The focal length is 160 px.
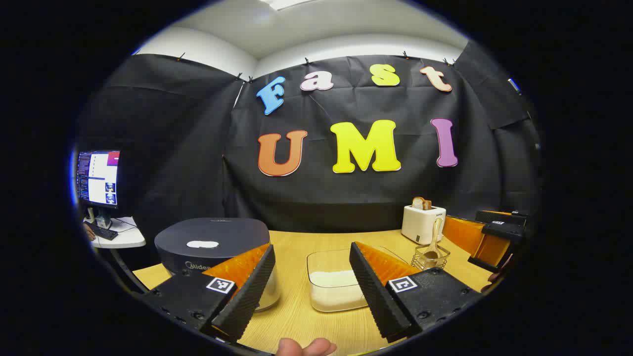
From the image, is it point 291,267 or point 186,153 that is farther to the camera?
point 186,153

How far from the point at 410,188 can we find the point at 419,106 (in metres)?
0.48

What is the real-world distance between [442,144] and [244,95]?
135.9 centimetres

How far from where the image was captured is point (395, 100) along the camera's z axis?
63.4 cm

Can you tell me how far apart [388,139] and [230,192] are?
96.8 cm

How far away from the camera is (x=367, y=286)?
0.275 ft

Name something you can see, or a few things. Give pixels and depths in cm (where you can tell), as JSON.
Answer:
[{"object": "white toaster", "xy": [423, 222], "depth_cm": 45.6}, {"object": "rice cooker", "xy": [212, 242]}, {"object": "wire chopstick holder", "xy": [430, 257]}]

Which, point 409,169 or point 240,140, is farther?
point 240,140

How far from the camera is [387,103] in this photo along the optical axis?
65.3 centimetres

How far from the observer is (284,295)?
0.27 meters

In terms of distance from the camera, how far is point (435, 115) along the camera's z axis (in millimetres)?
545

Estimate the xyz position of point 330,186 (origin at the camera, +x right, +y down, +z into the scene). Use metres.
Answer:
(0.072, 0.038, 0.750)

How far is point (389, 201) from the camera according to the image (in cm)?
66.5

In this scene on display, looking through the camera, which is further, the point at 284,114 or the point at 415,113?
the point at 284,114

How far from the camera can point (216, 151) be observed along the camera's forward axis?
2.889 ft

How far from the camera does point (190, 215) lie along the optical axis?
705mm

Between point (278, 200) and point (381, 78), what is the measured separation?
97.8 centimetres

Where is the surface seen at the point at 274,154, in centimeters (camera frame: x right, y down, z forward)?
(-23.4, -16.3, 86.1)
